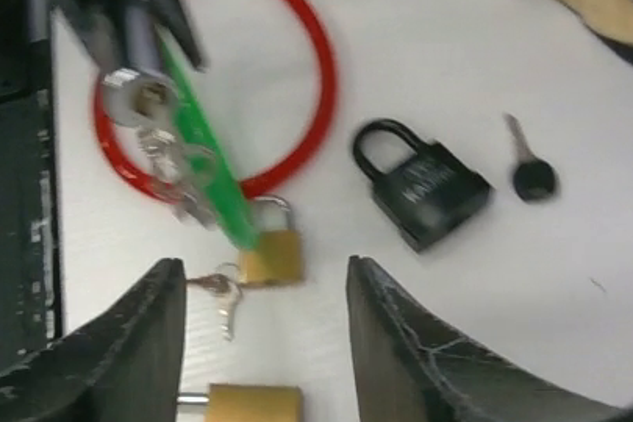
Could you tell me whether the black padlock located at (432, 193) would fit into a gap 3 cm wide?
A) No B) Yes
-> A)
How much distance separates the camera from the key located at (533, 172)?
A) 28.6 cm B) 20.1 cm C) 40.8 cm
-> C)
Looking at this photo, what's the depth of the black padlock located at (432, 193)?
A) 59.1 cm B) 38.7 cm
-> B)
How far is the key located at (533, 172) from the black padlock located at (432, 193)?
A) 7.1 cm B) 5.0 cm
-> A)
